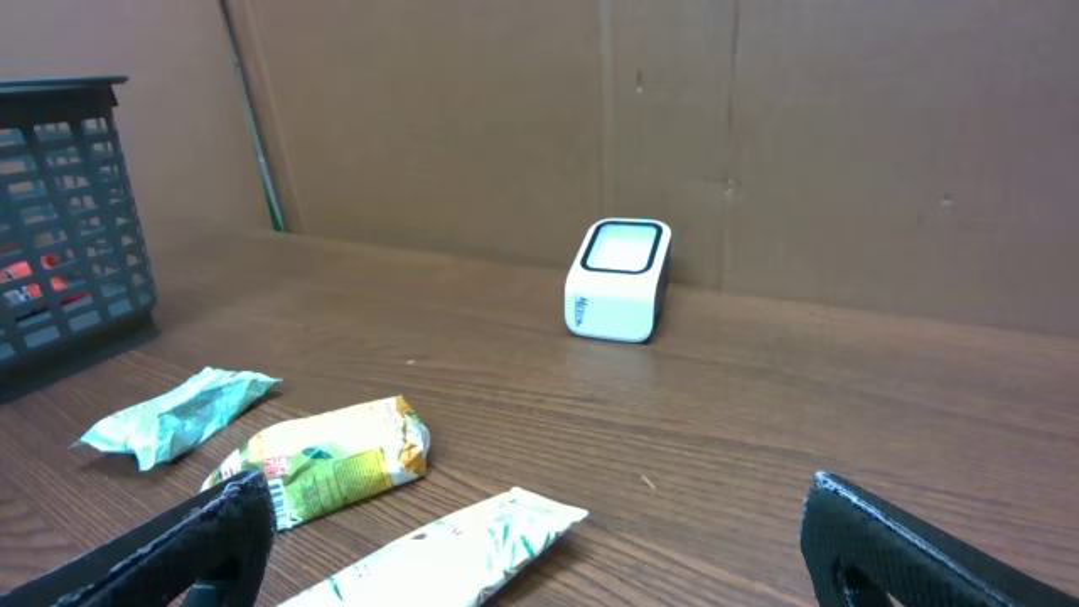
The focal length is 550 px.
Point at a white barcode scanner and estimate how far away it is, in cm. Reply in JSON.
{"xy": [616, 280], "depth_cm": 52.2}
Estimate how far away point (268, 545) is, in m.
0.094
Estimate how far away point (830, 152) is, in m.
0.526
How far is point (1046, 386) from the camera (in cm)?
41.9
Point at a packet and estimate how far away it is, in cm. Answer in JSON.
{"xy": [343, 454], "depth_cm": 34.8}
